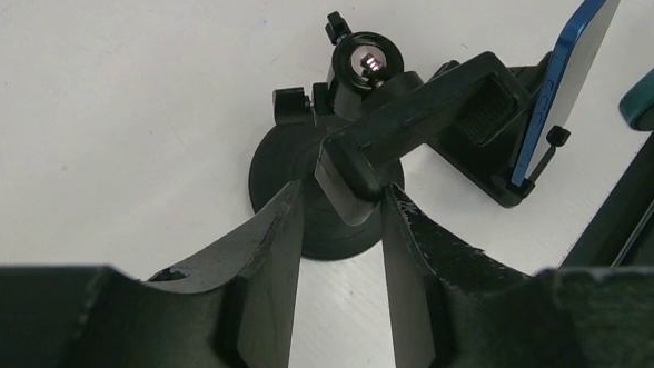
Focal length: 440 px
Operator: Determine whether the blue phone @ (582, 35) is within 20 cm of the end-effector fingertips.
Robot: Yes
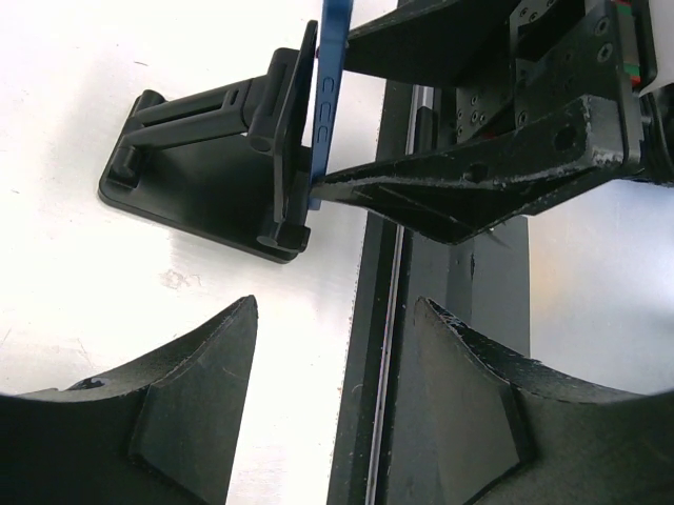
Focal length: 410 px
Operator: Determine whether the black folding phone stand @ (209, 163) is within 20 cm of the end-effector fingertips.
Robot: Yes
